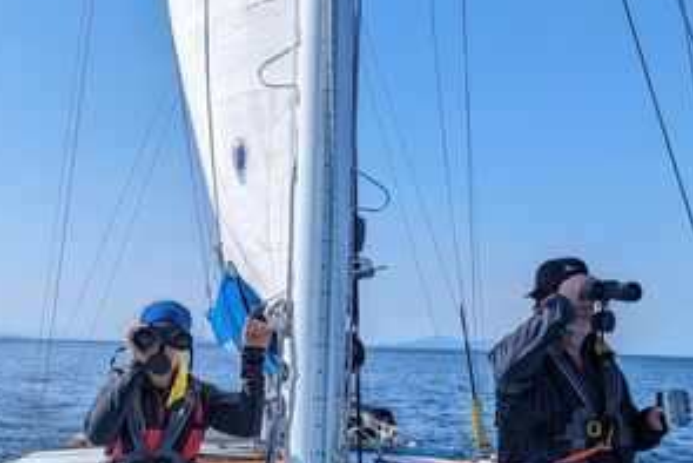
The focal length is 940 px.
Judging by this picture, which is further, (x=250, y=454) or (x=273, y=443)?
(x=250, y=454)

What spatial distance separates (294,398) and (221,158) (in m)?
1.71

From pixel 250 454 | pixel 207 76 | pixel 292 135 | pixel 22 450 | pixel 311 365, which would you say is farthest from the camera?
pixel 22 450

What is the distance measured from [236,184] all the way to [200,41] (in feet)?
3.08

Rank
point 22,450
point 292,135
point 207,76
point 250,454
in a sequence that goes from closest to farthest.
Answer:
point 292,135
point 207,76
point 250,454
point 22,450

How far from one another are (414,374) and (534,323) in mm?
72614

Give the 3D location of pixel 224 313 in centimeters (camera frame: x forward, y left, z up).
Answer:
(485, 63, -42)

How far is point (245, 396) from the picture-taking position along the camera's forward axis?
12.1 feet

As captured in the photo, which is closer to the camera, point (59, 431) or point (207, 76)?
point (207, 76)

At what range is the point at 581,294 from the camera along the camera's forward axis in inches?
142

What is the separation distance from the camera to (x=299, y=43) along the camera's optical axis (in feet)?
10.4

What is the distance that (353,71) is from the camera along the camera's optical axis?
3078 mm

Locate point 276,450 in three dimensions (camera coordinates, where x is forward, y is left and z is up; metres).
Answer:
(3.01, 0.22, -0.69)

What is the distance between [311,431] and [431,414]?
28487mm

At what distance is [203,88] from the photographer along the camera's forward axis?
4644mm

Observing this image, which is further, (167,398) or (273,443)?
(167,398)

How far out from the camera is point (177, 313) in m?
3.88

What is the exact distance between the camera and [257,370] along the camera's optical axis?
3598mm

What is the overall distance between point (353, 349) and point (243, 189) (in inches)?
39.1

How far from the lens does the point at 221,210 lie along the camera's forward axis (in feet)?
14.6

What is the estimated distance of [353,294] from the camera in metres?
3.49

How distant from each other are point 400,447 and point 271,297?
3.50 meters

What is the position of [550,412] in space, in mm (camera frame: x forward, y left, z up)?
(3567, -768, -679)
